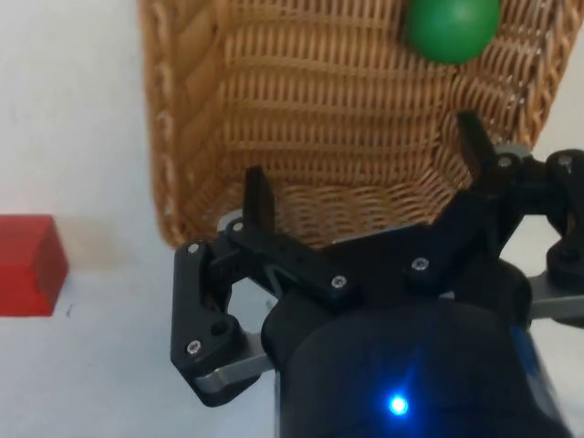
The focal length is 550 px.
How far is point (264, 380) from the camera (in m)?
0.504
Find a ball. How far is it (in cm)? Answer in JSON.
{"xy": [452, 28], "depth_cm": 25.5}
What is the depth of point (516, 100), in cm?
27.2
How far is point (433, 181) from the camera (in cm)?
34.6
